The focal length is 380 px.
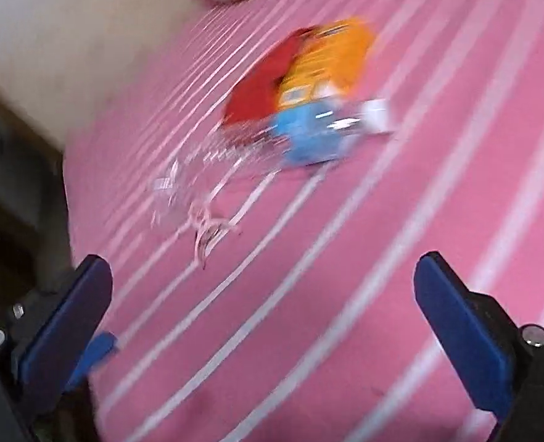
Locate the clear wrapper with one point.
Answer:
(195, 183)

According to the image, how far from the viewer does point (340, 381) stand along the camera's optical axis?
25.1 cm

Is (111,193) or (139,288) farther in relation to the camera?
(111,193)

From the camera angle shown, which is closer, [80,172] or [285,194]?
[285,194]

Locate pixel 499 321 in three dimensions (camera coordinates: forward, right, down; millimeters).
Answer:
(77, 53, 26)

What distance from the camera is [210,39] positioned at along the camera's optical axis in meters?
0.95

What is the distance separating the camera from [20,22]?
1236 millimetres

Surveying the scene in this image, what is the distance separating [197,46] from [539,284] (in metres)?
1.04

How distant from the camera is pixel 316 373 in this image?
263mm

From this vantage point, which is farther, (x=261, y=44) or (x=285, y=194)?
(x=261, y=44)

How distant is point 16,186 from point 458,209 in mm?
3763

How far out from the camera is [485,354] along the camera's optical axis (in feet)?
0.24

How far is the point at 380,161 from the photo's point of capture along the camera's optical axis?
1.081ft

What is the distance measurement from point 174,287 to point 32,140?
4.960 ft

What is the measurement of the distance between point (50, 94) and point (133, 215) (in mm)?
1273

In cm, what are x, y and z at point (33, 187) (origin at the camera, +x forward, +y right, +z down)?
(336.4, -244.4, -24.4)

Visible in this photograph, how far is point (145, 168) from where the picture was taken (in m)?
0.68

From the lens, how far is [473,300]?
85 mm
